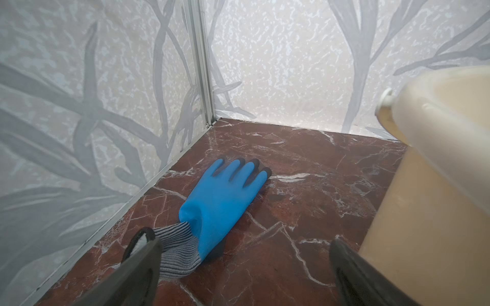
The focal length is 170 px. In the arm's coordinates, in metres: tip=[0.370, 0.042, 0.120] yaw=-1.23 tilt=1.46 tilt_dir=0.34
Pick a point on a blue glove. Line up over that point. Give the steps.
Blue glove: pixel (223, 193)
Where the gripper would land: below the image
Error right in the image ≈ -0.029 m
Error up in the image ≈ 0.113 m
Image right, in the arm's axes = (cos(yaw), sin(yaw)) = (cos(-1.23), sin(-1.23)) = (0.334, -0.942)
Image up, in the arm's axes = (-sin(yaw), cos(yaw)) = (0.942, 0.334)
Move = error right * image right + error up * image up = -0.029 * (0.334, -0.942) + 0.113 * (0.942, 0.334) = (0.097, 0.065) m
Goal = tip + move = (0.370, 0.042) + (0.097, 0.065) = (0.467, 0.107) m
Length of the move = sqrt(0.097^2 + 0.065^2) = 0.117 m
Lined up already (within 0.02 m)? 0.117 >= 0.02, so no
